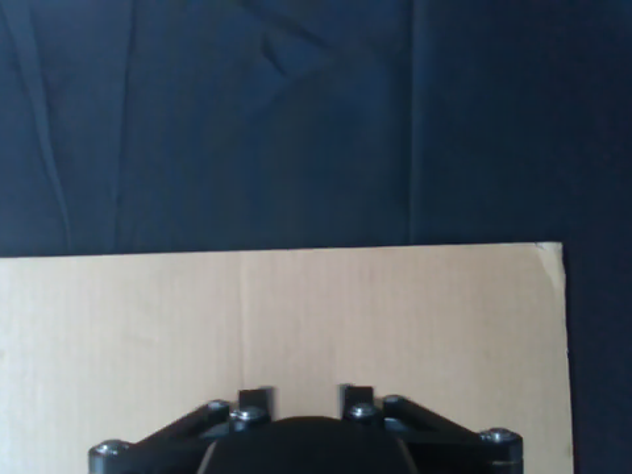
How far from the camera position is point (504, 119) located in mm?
408

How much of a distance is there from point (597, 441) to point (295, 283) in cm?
22.6

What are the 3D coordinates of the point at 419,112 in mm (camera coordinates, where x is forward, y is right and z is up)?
(407, 71, 85)

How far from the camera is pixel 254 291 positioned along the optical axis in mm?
396

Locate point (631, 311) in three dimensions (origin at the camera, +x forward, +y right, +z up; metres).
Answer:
(0.404, 0.213, -0.050)

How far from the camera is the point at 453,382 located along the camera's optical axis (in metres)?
0.395

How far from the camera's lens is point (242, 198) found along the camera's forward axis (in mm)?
401

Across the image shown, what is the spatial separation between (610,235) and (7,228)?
404mm

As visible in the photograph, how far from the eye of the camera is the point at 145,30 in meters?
0.405

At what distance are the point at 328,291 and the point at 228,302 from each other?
6.7cm

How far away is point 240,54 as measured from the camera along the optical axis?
40.6 cm

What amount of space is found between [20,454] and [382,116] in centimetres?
32.4

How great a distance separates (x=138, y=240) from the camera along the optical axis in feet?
1.303

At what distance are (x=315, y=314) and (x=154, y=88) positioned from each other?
7.35 inches

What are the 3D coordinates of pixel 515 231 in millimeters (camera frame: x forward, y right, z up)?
(404, 135, 4)

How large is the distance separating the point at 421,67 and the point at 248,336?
0.714 feet

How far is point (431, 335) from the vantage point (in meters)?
0.396

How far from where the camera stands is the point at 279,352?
0.394 meters
